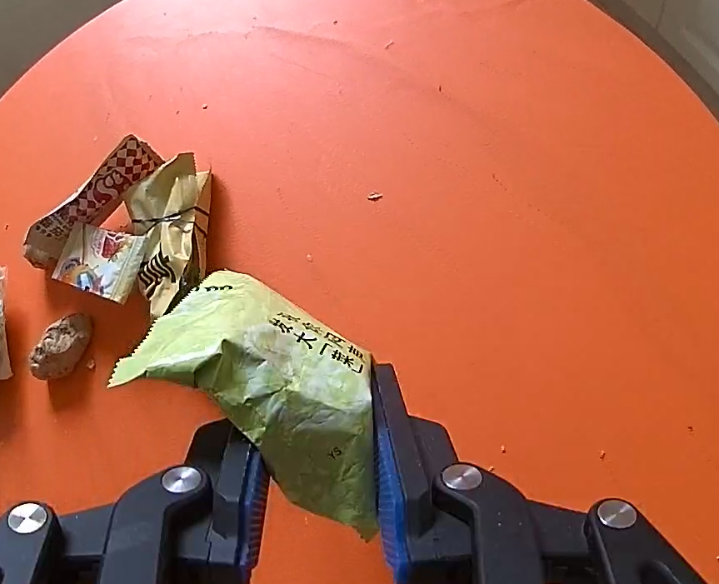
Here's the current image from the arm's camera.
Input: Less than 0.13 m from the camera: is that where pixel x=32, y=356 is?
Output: No
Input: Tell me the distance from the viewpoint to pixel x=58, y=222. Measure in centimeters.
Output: 20.9
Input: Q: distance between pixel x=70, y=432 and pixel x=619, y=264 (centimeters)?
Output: 24.4
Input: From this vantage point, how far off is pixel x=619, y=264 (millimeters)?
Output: 174
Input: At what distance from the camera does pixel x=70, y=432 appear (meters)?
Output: 0.206
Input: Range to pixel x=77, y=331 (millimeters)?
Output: 212
